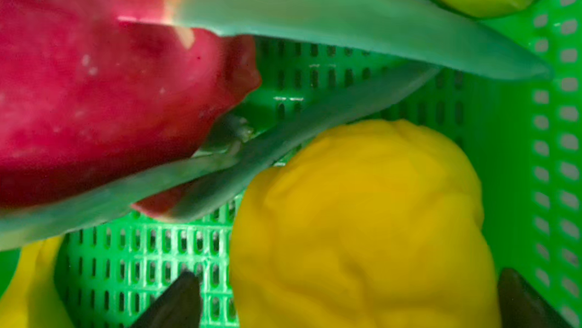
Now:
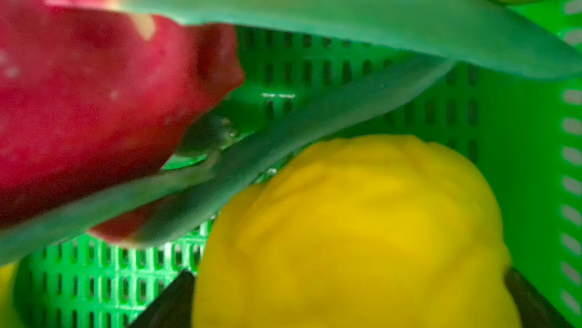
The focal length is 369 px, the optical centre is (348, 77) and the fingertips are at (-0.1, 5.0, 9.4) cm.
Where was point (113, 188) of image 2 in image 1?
[158, 167]
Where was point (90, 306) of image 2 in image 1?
[120, 287]
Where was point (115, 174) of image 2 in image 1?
[159, 157]
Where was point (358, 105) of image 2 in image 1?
[358, 103]
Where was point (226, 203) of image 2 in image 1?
[247, 184]
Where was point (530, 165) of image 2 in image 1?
[508, 157]
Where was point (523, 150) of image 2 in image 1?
[502, 145]
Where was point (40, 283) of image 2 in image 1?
[76, 266]
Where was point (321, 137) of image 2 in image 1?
[326, 129]
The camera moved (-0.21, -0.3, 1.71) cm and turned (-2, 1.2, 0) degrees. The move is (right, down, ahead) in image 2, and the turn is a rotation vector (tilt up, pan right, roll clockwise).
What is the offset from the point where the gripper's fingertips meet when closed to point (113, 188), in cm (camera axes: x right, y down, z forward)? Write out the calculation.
In image 1: (158, 167)
Lens distortion: small
Corrected for the turn = (158, 167) rotated by (2, -1.2, 0) degrees = (150, 154)
Disparity in x = 150 − 113 = 37 px
Pixels from centre = 150 − 348 = -198 px
Depth = (focal length × move right − pixels from centre × move ahead) / disparity = (369 × (-0.21) − (-198) × 1.71) / 37 = (-77.49 − (-338.58)) / 37 = 261.09 / 37 = 7.1 cm
Right of the camera = (x − centre x) × depth / focal length = (113 − 348) × 7.1 / 369 = -4.5 cm
Down from the camera = (y − centre y) × depth / focal length = (188 − 77) × 7.1 / 369 = 2.1 cm
Offset = (right, down, depth) − fingertips = (-4.5, 2.1, 7.1) − (-0.1, 5.0, 9.4) = (-4.4, -2.9, -2.3) cm
Between the fingers? no
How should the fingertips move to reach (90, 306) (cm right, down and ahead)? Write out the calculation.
In image 1: (120, 287)
Lens distortion: small
Corrected for the turn = (120, 287) rotated by (2, -1.2, 0) degrees = (114, 273)
Disparity in y = 273 − 306 = -33 px
Pixels from centre = 273 − 77 = 196 px
Depth = (focal length × move down − pixels from centre × move ahead) / disparity = (369 × (-0.3) − 196 × 1.71) / (-33) = (-110.7 − 335.16) / (-33) = -445.86 / (-33) = 13.5 cm
Right of the camera ≈ -9.5 cm
Down from the camera ≈ 7.9 cm
Offset = (right, down, depth) − fingertips = (-9.5, 7.9, 13.5) − (-0.1, 5.0, 9.4) = (-9.4, 2.9, 4.1) cm
Between the fingers? no
